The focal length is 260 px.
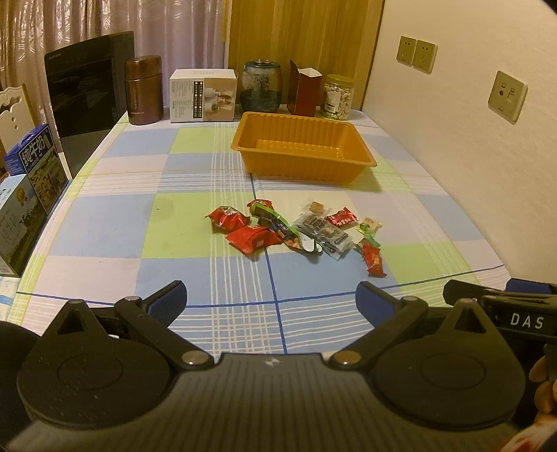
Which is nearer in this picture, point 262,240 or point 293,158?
point 262,240

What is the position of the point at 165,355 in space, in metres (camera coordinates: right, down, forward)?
(-0.029, 0.037, 0.060)

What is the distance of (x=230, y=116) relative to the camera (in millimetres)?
696

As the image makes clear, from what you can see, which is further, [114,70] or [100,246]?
[114,70]

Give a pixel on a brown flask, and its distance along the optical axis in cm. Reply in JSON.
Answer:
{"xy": [143, 90], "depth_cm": 59.5}

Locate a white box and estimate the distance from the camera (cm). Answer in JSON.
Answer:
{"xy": [203, 95], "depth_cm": 63.9}

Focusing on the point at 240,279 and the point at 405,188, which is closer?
the point at 240,279

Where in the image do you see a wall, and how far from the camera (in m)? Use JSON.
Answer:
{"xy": [470, 156], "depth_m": 0.460}

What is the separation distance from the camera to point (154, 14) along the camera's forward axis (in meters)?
1.089

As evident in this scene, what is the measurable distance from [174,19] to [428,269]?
5.719 feet

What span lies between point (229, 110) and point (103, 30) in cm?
133.3

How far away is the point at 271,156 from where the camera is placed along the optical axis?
465 mm

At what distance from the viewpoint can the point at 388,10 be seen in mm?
610

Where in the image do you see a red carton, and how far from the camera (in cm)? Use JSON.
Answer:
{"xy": [306, 91], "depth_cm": 70.5}

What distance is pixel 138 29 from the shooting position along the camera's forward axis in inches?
43.88

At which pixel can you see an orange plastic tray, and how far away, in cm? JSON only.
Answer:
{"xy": [306, 166], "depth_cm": 48.1}

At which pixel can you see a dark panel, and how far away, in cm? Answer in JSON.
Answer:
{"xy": [87, 94], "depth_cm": 71.7}

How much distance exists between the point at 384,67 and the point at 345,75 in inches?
5.91

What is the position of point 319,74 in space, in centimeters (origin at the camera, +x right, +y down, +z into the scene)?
(14.3, -43.9, 68.6)

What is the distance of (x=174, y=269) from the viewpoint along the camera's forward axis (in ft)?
1.070

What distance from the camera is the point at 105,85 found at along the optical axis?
2.342ft

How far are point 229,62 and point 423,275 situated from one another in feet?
2.608

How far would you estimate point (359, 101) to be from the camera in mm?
895
